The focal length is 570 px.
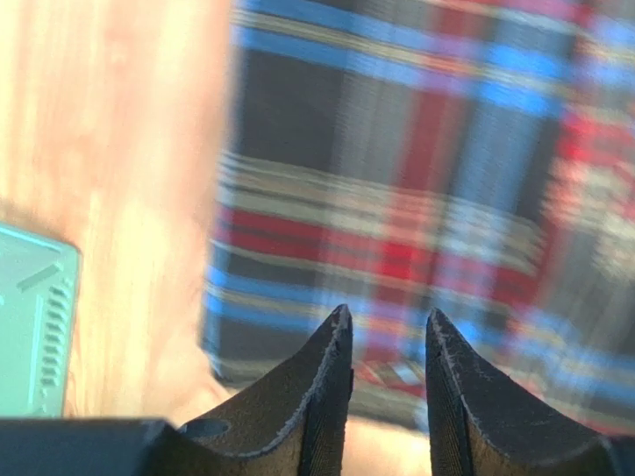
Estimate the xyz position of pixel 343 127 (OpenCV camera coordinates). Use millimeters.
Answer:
(11, -44, 230)

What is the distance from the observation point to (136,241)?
27.0 centimetres

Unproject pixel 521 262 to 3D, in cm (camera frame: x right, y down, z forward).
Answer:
(8.7, 1.0, 23.3)

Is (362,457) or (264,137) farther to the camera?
(362,457)

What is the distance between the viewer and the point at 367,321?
0.257 m

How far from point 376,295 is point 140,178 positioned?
0.115 meters

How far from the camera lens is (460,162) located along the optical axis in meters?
0.224

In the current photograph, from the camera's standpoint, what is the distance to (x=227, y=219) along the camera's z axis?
254 millimetres

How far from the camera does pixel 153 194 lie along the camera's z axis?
0.853ft

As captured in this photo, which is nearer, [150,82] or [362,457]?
[150,82]

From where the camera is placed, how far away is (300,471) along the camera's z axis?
0.231ft

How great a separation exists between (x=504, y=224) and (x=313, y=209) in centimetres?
8.1

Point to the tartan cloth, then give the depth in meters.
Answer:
[613,167], 0.212 meters

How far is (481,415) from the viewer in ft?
0.251

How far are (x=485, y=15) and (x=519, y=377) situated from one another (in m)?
0.155

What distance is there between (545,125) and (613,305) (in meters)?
0.084

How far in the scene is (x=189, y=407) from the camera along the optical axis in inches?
11.62

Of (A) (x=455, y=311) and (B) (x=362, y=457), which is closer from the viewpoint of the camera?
(A) (x=455, y=311)
